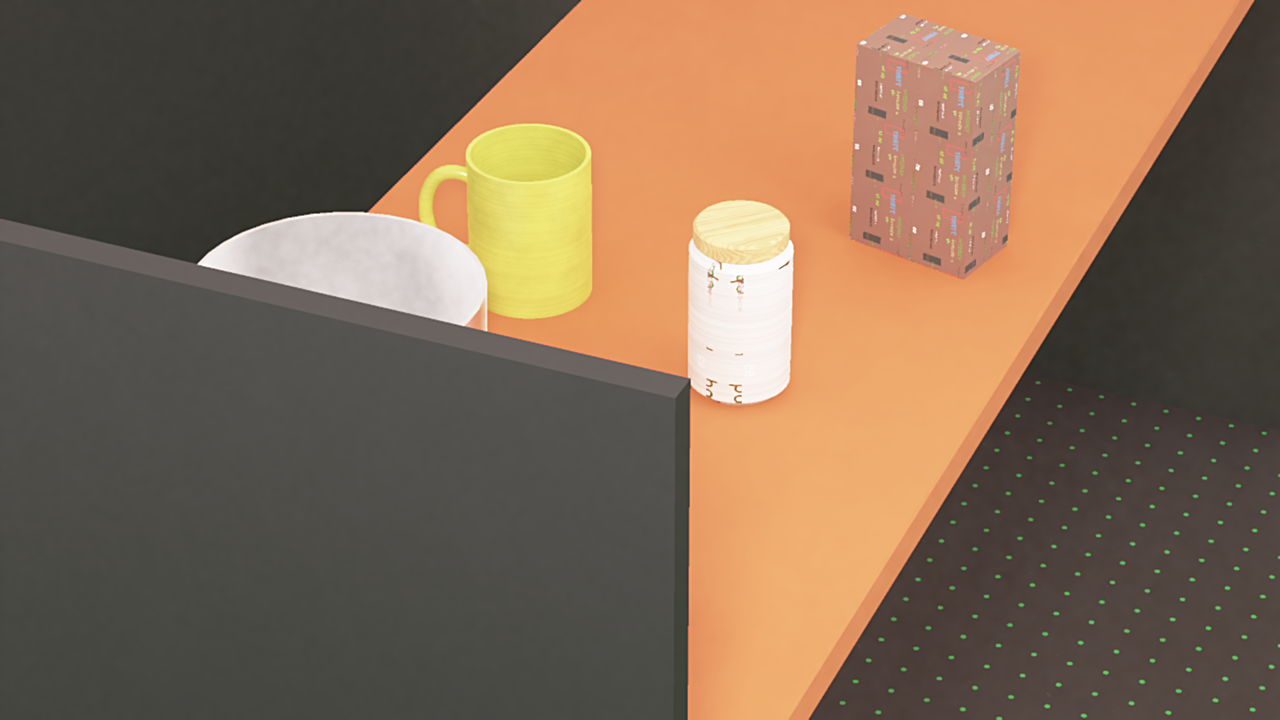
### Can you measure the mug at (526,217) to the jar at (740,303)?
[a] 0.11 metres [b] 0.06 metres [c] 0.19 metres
[c]

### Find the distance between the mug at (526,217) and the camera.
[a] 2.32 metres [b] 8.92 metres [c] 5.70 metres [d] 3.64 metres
[a]

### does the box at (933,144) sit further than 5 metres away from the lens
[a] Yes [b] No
[b]

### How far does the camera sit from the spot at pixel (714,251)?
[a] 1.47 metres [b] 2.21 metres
[b]

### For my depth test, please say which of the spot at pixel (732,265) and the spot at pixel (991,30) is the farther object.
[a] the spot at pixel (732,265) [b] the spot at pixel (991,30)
[b]

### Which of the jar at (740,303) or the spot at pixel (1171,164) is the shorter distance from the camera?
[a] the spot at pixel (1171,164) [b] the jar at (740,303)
[b]

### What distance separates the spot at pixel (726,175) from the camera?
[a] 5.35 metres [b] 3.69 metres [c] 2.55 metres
[c]

